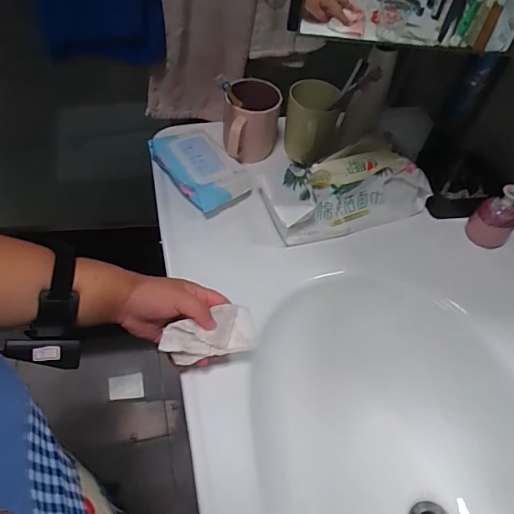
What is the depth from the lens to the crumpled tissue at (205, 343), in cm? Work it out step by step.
Opposite edges: (157, 348), (253, 324)
True size across the view ≈ 10.1 cm
Apparent size = sqrt((253 - 157)^2 + (348 - 324)^2) = 99 px
Focal length ≈ 450 px
Distance from the camera = focal length * true size / apparent size = 450 * 10.1 / 99 = 45.9 cm
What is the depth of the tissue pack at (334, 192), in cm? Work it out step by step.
Opposite edges: (267, 212), (425, 176)
True size across the view ≈ 22.6 cm
Apparent size = sqrt((425 - 267)^2 + (212 - 176)^2) = 162 px
Distance from the camera = focal length * true size / apparent size = 450 * 22.6 / 162 = 62.8 cm
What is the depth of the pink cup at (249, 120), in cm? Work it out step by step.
Opposite edges: (252, 78), (252, 163)
True size across the view ≈ 13.0 cm
Apparent size = 163 - 78 = 85 px
Distance from the camera = focal length * true size / apparent size = 450 * 13.0 / 85 = 68.8 cm
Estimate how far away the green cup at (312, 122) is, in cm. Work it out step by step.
Opposite edges: (316, 79), (306, 165)
True size across the view ≈ 13.0 cm
Apparent size = sqrt((316 - 306)^2 + (165 - 79)^2) = 87 px
Distance from the camera = focal length * true size / apparent size = 450 * 13.0 / 87 = 67.2 cm
